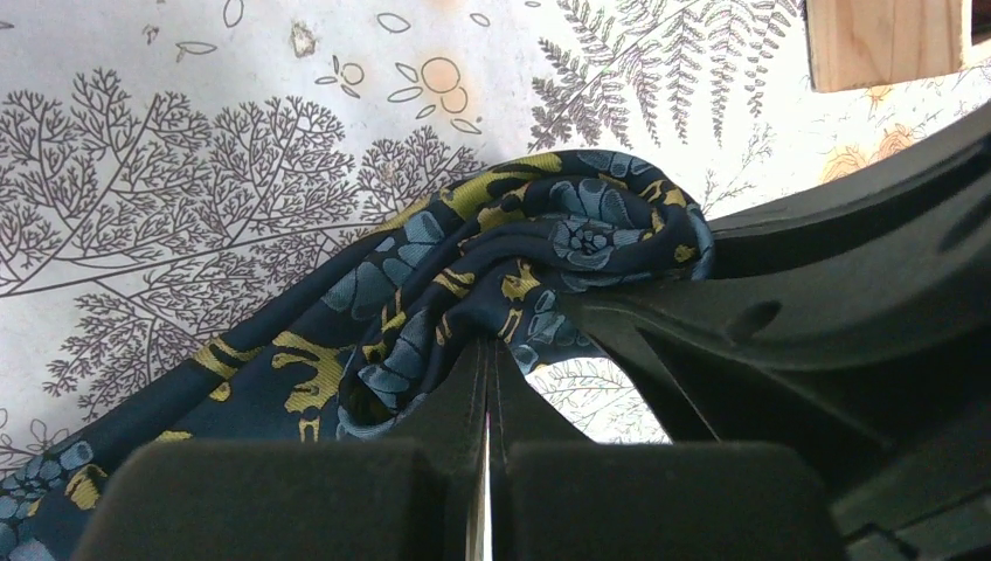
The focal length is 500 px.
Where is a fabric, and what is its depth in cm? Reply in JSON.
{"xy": [566, 222], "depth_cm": 12.6}
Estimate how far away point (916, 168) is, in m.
0.076
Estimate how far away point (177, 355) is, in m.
0.125
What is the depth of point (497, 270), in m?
0.133
